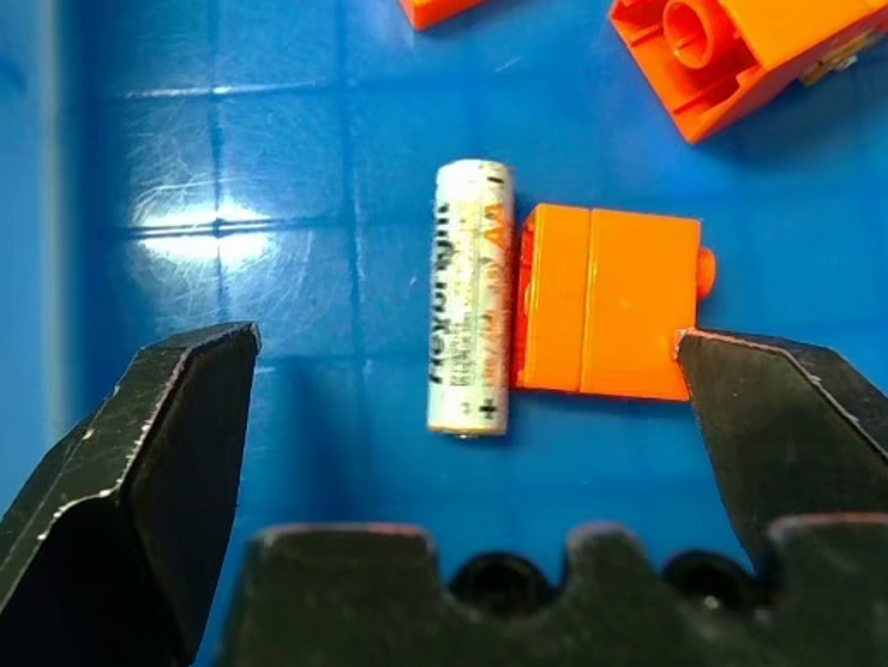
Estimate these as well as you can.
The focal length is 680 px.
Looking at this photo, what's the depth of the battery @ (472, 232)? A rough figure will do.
0.11 meters.
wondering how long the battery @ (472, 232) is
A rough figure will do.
0.04 meters.
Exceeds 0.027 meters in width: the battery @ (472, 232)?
No.
